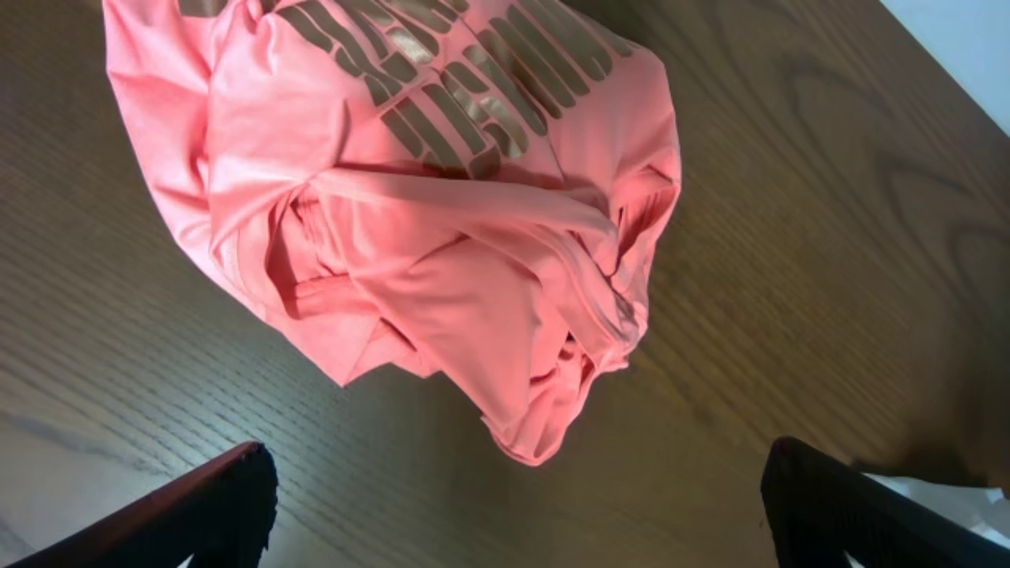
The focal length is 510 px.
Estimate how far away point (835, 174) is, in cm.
38.4
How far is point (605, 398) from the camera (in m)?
0.334
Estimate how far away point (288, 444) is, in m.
0.282
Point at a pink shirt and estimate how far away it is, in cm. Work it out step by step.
Position in the image: (407, 156)
Endpoints: (172, 232), (658, 232)
Span in the image = 658 − 172 = 486 px
Physical span ≈ 27.1 cm
Distance = focal length × physical span ÷ span in the image = 510 × 27.1 ÷ 486 = 28.4 cm
